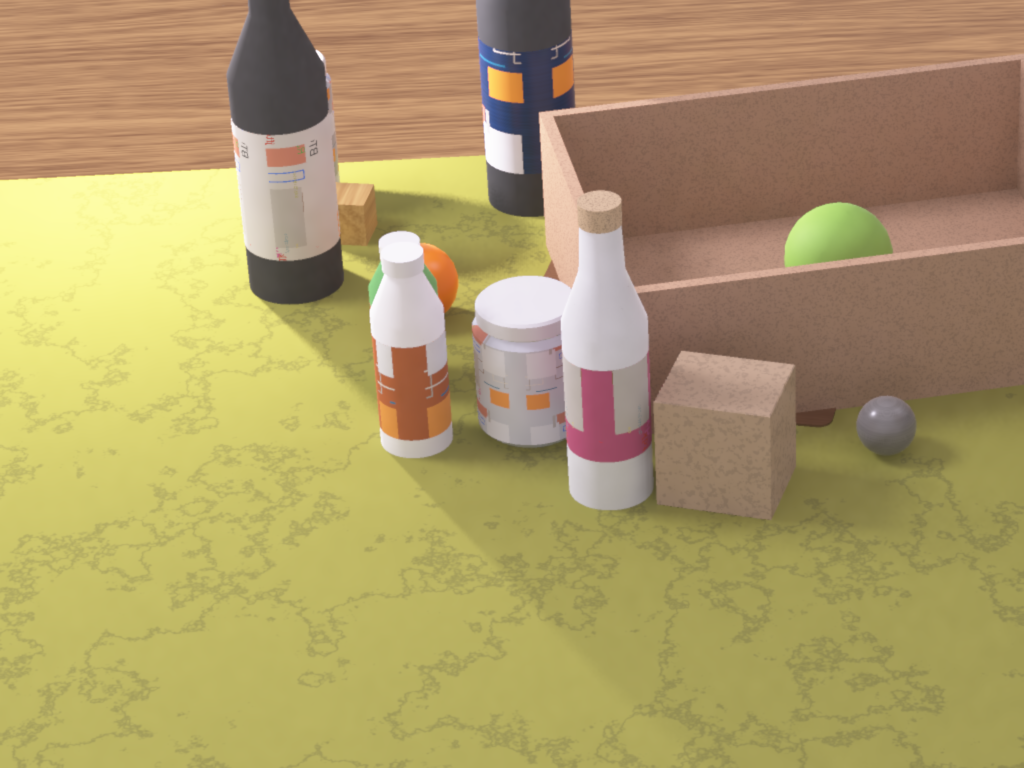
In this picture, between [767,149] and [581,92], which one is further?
[581,92]

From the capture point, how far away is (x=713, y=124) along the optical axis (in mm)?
2531

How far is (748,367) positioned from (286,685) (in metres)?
0.404

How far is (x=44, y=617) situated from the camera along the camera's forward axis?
7.103 ft

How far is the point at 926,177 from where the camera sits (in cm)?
258.8

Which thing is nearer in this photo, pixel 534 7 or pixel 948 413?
pixel 948 413

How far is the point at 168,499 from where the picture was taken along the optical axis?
2.282 m

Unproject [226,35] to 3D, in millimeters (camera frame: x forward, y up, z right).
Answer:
(5007, 549, -450)

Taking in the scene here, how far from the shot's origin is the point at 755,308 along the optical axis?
2.282 meters

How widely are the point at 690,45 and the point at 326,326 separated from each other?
248.9 cm

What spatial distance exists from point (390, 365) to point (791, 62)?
8.652 feet

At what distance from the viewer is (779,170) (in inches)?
100.89

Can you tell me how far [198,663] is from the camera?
6.925 feet

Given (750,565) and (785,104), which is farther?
(785,104)

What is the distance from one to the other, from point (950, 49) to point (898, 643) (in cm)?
285.2

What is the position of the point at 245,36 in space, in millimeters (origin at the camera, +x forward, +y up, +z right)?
(2420, 265, -203)

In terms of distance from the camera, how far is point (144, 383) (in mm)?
2422
